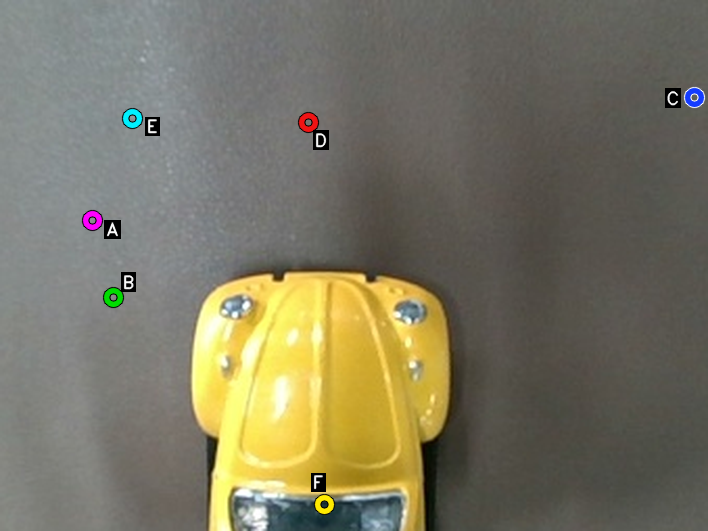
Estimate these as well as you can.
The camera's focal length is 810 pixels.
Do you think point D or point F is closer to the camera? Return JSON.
{"answer": "point F"}
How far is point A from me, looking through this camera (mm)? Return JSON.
{"answer_mm": 155}
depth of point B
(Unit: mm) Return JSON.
{"answer_mm": 158}
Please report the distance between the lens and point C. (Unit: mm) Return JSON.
{"answer_mm": 152}
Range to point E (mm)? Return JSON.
{"answer_mm": 152}
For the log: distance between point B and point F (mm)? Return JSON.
{"answer_mm": 60}
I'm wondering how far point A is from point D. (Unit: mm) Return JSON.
{"answer_mm": 45}
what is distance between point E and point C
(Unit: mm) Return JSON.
{"answer_mm": 105}
